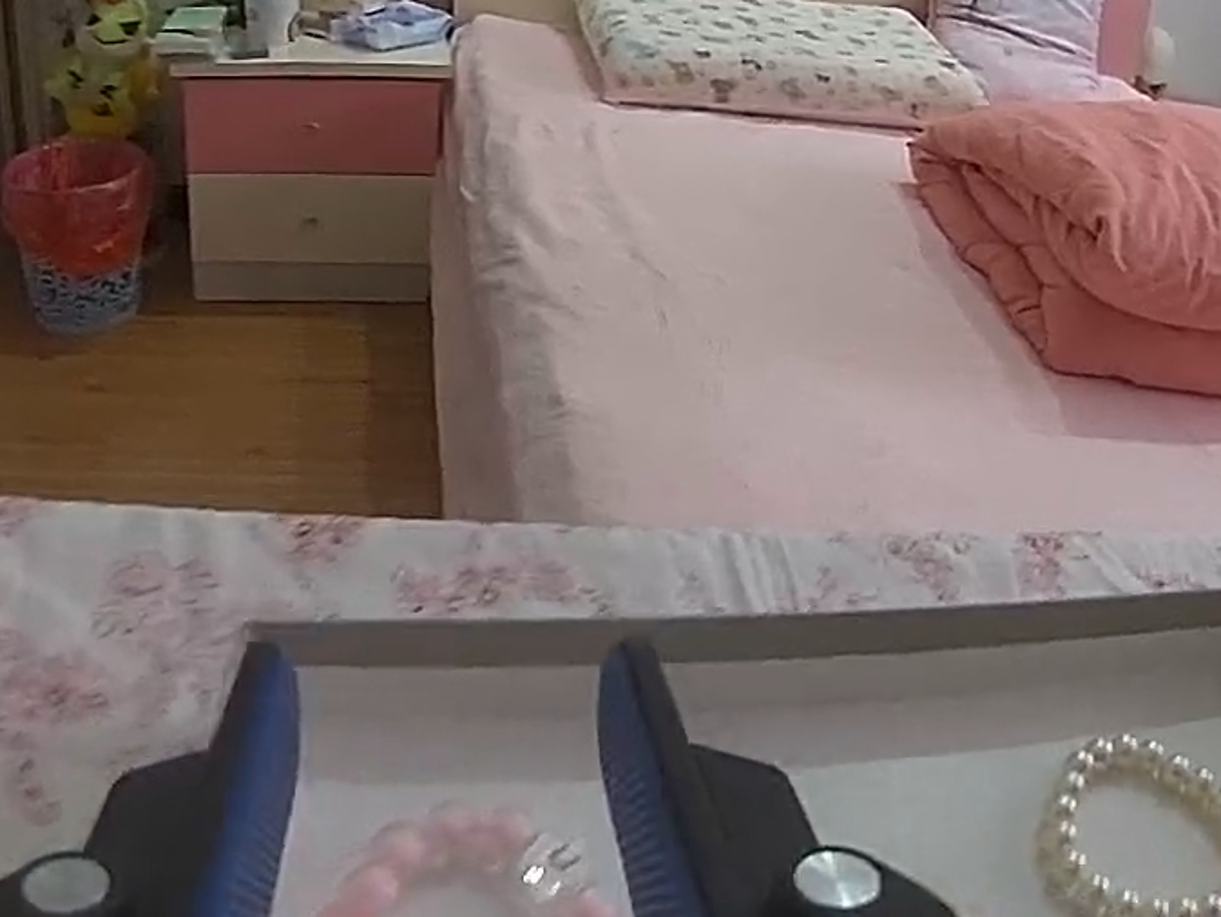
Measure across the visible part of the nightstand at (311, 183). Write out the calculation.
Real size: about 45.5 cm
Endpoints: (311, 38), (311, 298)
Size in the image = 298 - 38 = 260 px
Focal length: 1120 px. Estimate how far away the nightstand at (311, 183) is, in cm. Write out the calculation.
Depth = focal length * real size / size in the image = 1120 * 45.5 / 260 = 196.0 cm
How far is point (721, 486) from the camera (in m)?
0.898
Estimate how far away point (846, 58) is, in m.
1.654
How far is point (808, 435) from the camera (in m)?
0.957
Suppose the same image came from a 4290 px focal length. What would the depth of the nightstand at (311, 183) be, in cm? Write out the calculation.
Depth = focal length * real size / size in the image = 4290 * 45.5 / 260 = 750.8 cm
